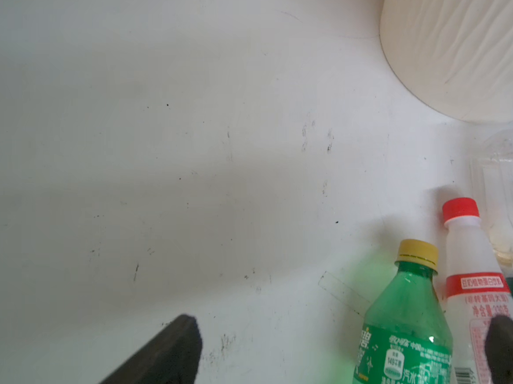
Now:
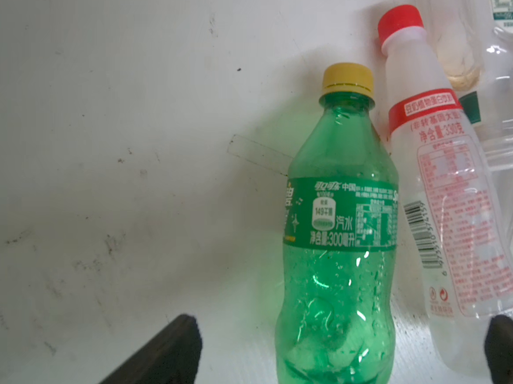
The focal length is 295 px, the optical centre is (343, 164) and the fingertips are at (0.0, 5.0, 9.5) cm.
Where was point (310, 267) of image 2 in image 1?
out of view
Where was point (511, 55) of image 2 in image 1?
out of view
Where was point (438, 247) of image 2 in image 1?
out of view
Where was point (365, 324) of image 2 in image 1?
out of view
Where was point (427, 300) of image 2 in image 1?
out of view
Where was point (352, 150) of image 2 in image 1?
[418, 312]
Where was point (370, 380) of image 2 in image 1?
out of view
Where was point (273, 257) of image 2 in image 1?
out of view
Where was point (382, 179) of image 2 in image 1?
[440, 344]
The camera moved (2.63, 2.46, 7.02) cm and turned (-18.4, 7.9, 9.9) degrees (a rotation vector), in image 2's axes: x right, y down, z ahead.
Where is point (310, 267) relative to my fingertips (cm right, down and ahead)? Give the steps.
In image 1: out of view, so can't triangulate
Depth ≈ 13.5 cm
Right of the camera ≈ -1.5 cm
Down from the camera ≈ 4.4 cm
Offset = (right, down, depth) − fingertips = (-1.5, 4.4, 13.5) − (0.0, 5.0, 9.5) = (-1.5, -0.6, 4.0) cm
Would the fingertips close on that exact spot? no
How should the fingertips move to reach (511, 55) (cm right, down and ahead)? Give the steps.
In image 1: out of view, so can't triangulate
Depth ≈ 17.6 cm
Right of the camera ≈ 10.0 cm
Down from the camera ≈ -6.1 cm
Offset = (right, down, depth) − fingertips = (10.0, -6.1, 17.6) − (0.0, 5.0, 9.5) = (10.0, -11.1, 8.1) cm
Would the fingertips close on that exact spot? no
